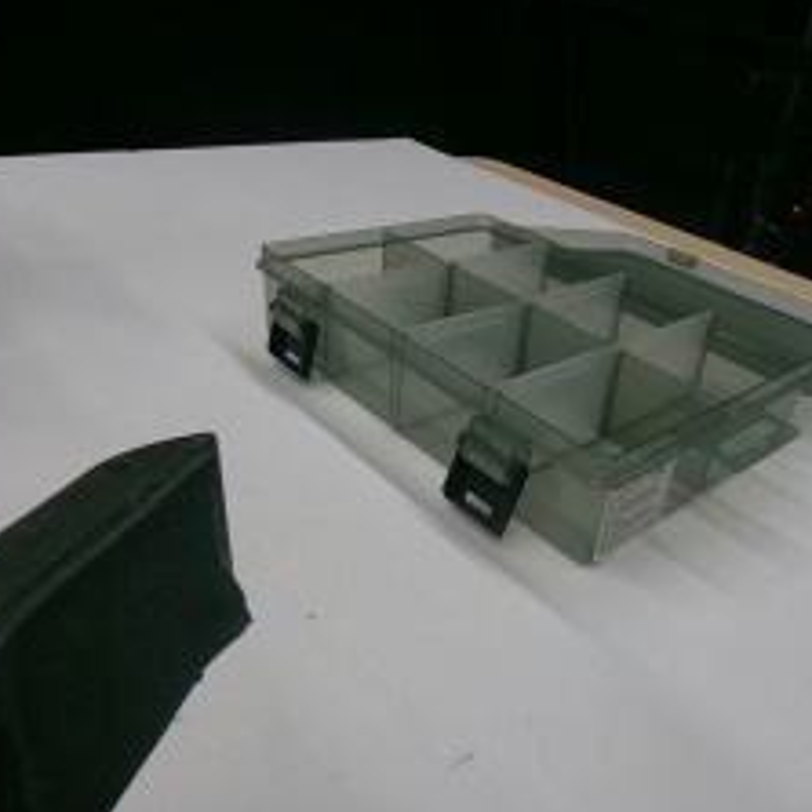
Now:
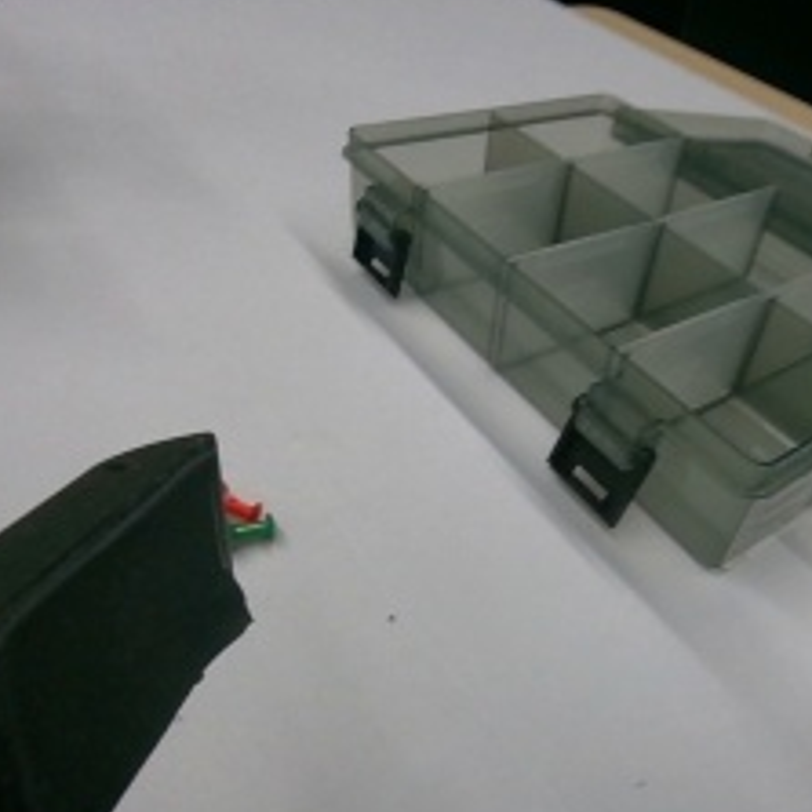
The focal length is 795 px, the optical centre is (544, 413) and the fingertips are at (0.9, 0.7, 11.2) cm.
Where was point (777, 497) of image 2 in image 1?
[629, 491]
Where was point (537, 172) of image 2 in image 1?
[424, 271]
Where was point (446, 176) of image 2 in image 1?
[347, 276]
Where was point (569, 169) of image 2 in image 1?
[451, 267]
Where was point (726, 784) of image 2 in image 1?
[602, 718]
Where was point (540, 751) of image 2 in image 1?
[443, 704]
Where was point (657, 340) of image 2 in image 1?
[526, 381]
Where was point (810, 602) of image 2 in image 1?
[669, 584]
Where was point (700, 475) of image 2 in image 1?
[565, 479]
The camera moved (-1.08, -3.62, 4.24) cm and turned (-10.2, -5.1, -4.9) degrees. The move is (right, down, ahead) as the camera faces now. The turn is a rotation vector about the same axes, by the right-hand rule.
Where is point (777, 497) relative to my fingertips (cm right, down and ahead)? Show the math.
Match in image 1: (629, 491)
Lens distortion: small
With the camera's turn undone = (629, 491) rotated by (10.2, 5.1, 4.9) degrees = (700, 359)
Shift in y = 359 − 497 = -138 px
Pixels from centre = 359 − 413 = -54 px
Depth = (focal length × move down − pixels from centre × move ahead) / shift = (795 × (-3.62) − (-54) × 4.24) / (-138) = (-2877.9 − (-228.96)) / (-138) = -2648.94 / (-138) = 19.2 cm
Right of the camera = (x − centre x) × depth / focal length = (777 − 544) × 19.2 / 795 = 5.6 cm
Down from the camera = (y − centre y) × depth / focal length = (497 − 413) × 19.2 / 795 = 2.0 cm
From the fingertips = (right, down, depth) − fingertips = (5.6, 2.0, 19.2) − (0.9, 0.7, 11.2) = (4.7, 1.3, 8.0) cm
Between the fingers? no
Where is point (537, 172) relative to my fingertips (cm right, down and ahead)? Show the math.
Match in image 1: (424, 271)
Lens distortion: small
With the camera's turn undone = (424, 271) rotated by (10.2, 5.1, 4.9) degrees = (511, 113)
Shift in y = 113 − 172 = -59 px
Pixels from centre = 113 − 413 = -300 px
Depth = (focal length × move down − pixels from centre × move ahead) / shift = (795 × (-3.62) − (-300) × 4.24) / (-59) = (-2877.9 − (-1272)) / (-59) = -1605.9 / (-59) = 27.2 cm
Right of the camera = (x − centre x) × depth / focal length = (537 − 544) × 27.2 / 795 = -0.2 cm
Down from the camera = (y − centre y) × depth / focal length = (172 − 413) × 27.2 / 795 = -8.2 cm
From the fingertips = (right, down, depth) − fingertips = (-0.2, -8.2, 27.2) − (0.9, 0.7, 11.2) = (-1.1, -8.9, 16.0) cm
Between the fingers? no
